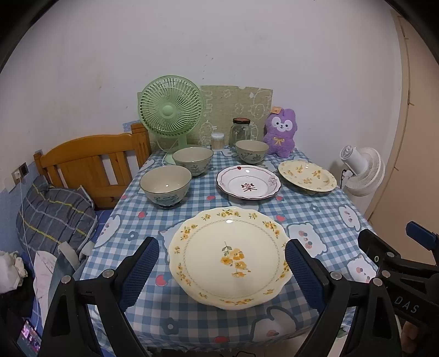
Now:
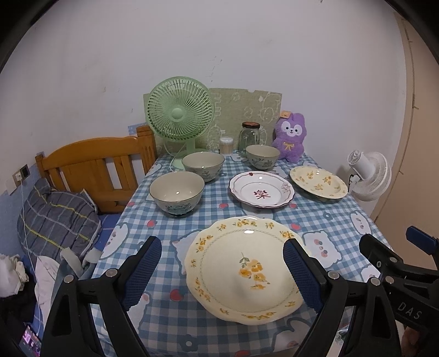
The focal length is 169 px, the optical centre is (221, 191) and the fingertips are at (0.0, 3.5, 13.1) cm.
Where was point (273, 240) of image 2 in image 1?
[255, 230]
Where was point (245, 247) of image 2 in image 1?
[227, 236]
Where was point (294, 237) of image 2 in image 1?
[277, 227]
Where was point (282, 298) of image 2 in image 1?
[261, 286]
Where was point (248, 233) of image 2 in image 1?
[230, 223]
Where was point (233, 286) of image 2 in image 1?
[214, 272]
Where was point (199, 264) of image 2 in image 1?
[183, 251]
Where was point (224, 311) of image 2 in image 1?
[203, 295]
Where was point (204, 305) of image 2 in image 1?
[185, 289]
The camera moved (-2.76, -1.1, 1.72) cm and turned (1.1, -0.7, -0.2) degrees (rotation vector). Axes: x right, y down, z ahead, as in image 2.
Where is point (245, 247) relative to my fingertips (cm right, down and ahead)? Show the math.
Same point in image 1: (227, 236)
Lens distortion: small
With the camera's turn undone = (227, 236) rotated by (-1.1, 0.7, 0.2) degrees = (229, 240)
Disparity in x = 229 - 245 = -16 px
Pixels from centre = 229 - 221 = 8 px
Depth = (focal length * move right - pixels from centre * move ahead) / disparity = (169 * (-2.76) - 8 * 1.72) / (-16) = (-466.44 - 13.76) / (-16) = -480.2 / (-16) = 30.0 cm
Right of the camera ≈ 4.4 cm
Down from the camera ≈ 10.3 cm
Offset = (right, down, depth) - fingertips = (4.4, 10.3, 30.0) - (0.0, 3.5, 13.1) = (4.4, 6.8, 16.9) cm
Would the fingertips close on that exact spot? no
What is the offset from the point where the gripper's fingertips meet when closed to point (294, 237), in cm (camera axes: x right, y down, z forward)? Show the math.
Same point in image 1: (277, 227)
Lens distortion: too large to triangulate
Depth by eye ≈ 29.0 cm
Right of the camera ≈ 13.7 cm
Down from the camera ≈ 8.5 cm
Offset = (right, down, depth) - fingertips = (13.7, 8.5, 29.0) - (0.0, 3.5, 13.1) = (13.7, 5.0, 15.9) cm
Would the fingertips close on that exact spot? no
